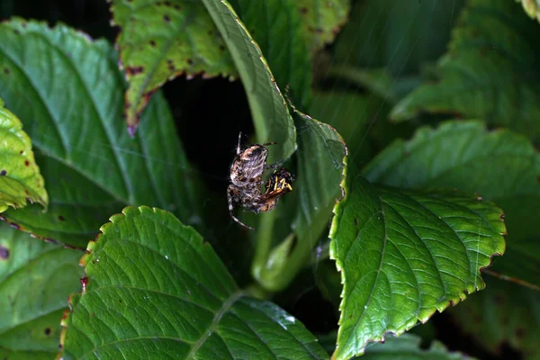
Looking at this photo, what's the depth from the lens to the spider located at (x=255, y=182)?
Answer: ~21.6 cm
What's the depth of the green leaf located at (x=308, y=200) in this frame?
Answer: ~21.0 cm
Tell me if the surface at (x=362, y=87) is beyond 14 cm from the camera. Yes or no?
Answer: Yes
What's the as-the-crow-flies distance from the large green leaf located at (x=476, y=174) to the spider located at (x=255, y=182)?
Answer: ~6.5 cm
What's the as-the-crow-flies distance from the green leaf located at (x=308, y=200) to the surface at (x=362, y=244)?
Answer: ~3.8 cm
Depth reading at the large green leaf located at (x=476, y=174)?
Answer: ~23.3 cm
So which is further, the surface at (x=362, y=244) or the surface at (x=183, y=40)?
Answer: The surface at (x=183, y=40)
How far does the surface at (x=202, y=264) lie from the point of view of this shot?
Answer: ~19.9 cm
